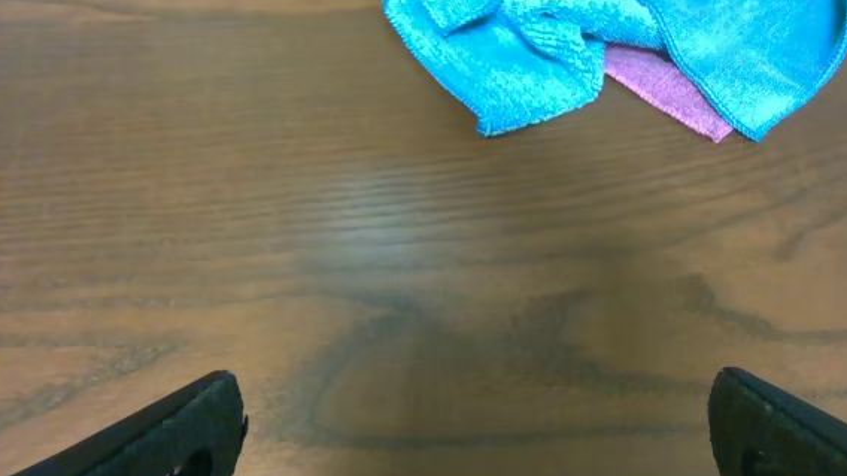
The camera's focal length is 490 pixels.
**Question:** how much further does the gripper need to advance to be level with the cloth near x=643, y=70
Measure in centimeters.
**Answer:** 20.5 cm

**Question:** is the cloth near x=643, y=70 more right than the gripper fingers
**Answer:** yes

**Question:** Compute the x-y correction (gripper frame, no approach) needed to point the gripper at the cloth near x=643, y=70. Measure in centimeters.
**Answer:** 9.5 cm to the right, 4.1 cm up

